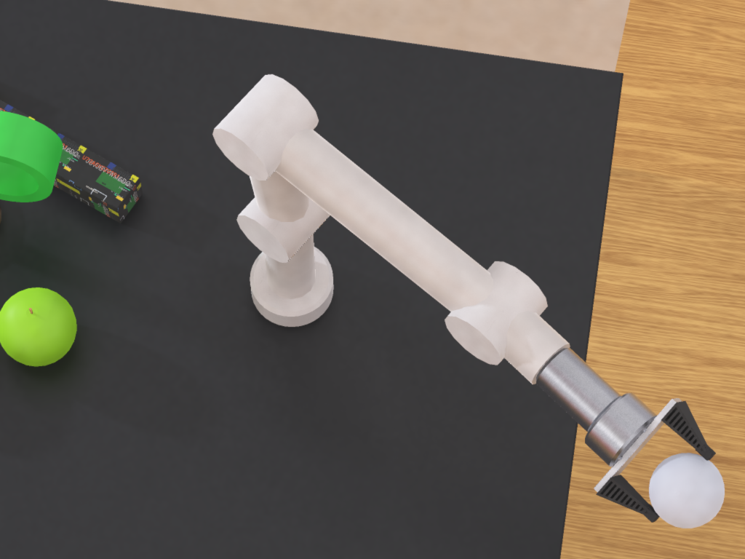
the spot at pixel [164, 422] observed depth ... 7 feet
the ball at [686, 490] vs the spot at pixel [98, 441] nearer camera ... The ball at [686, 490]
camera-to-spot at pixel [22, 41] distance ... 8 feet
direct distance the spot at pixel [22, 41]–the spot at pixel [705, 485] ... 3 feet
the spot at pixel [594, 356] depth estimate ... 10 feet
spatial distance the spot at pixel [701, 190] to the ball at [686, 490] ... 4 feet
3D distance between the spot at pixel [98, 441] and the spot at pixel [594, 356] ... 4 feet
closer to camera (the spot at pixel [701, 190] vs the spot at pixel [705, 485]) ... The spot at pixel [705, 485]
